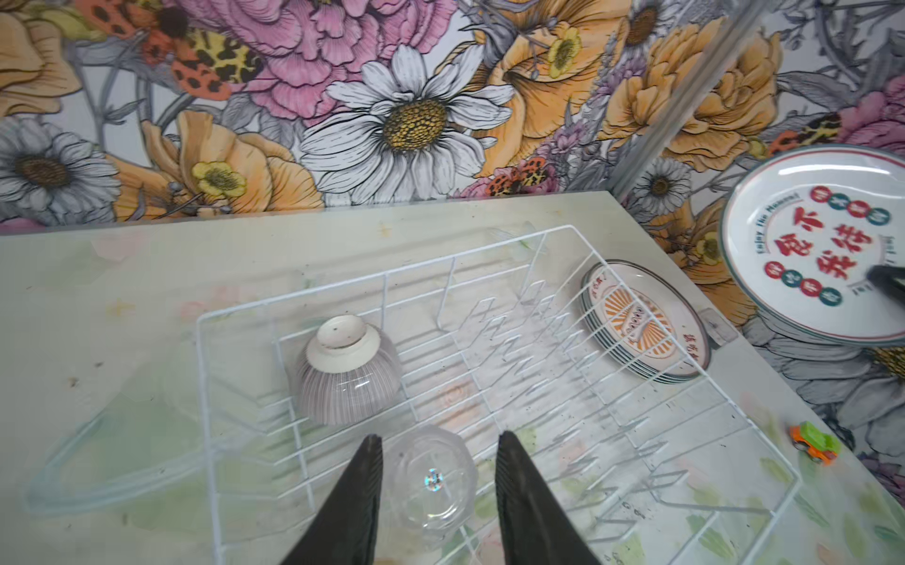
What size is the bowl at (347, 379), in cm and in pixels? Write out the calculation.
Actual size ≈ 9.7 cm
Opposite edges: (303, 349), (389, 404)
Size in pixels = √((389 - 303)² + (404 - 349)²) = 102 px
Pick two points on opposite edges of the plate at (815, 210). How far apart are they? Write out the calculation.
Actual size ≈ 19.7 cm
Opposite edges: (812, 148), (812, 334)
Size in pixels = 334 - 148 = 186 px
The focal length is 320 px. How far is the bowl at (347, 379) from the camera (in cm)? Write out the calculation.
Depth = focal length · actual size / size in pixels = 320 · 9.7 / 102 = 30.4 cm
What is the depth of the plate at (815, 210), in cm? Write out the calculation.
Depth = focal length · actual size / size in pixels = 320 · 19.7 / 186 = 33.9 cm
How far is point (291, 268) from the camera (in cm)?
43.4
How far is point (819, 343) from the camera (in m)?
0.539
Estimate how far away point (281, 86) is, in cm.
39.0
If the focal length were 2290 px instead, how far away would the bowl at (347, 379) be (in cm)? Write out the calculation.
Depth = focal length · actual size / size in pixels = 2290 · 9.7 / 102 = 217.8 cm
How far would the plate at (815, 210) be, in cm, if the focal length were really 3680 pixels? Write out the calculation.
Depth = focal length · actual size / size in pixels = 3680 · 19.7 / 186 = 389.8 cm
